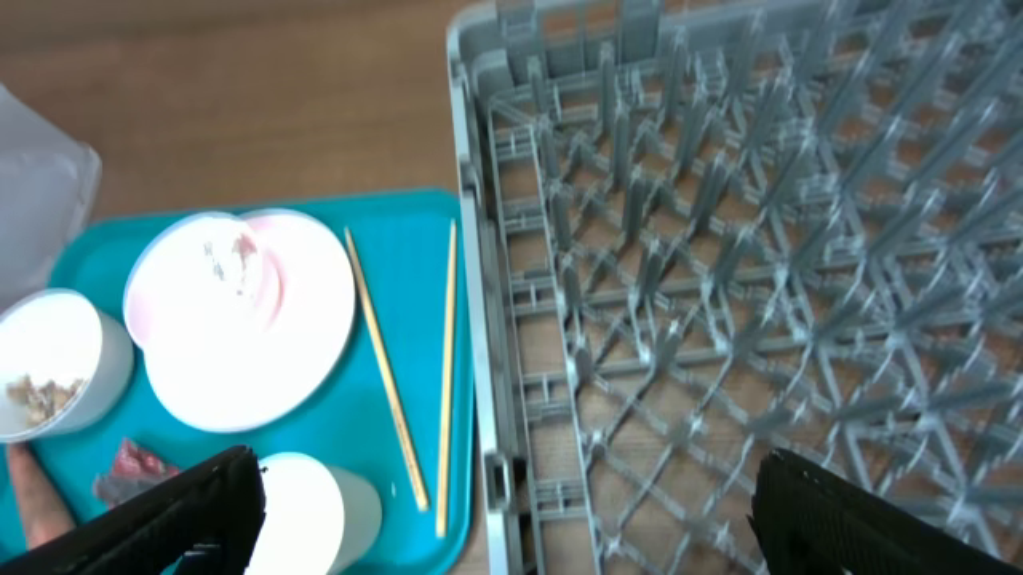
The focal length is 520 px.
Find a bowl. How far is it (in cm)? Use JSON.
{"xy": [66, 345], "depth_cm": 44.7}
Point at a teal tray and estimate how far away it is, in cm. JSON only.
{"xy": [339, 428], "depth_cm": 39.4}
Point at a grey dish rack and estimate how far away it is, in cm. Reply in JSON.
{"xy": [740, 176], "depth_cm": 38.9}
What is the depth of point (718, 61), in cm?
43.4
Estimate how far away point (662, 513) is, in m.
0.331
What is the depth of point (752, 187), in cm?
39.9
